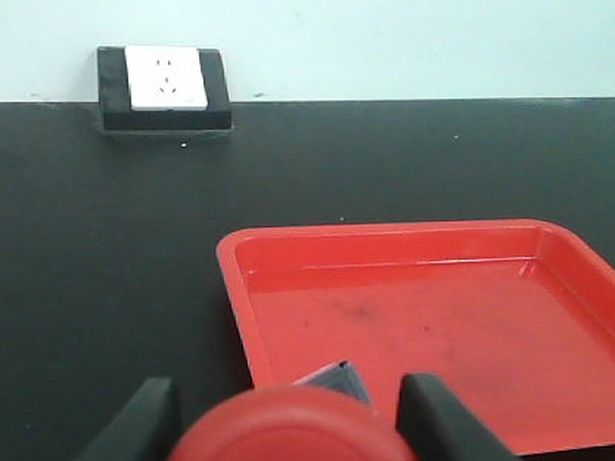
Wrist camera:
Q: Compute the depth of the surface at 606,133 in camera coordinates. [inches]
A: 39.3 inches
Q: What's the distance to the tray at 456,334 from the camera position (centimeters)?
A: 56.9 centimeters
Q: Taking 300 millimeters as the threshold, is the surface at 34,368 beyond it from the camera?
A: yes
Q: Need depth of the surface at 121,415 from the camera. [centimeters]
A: 9.8 centimeters
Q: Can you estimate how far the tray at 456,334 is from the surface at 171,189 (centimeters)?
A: 31.7 centimeters
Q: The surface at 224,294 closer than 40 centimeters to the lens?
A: no
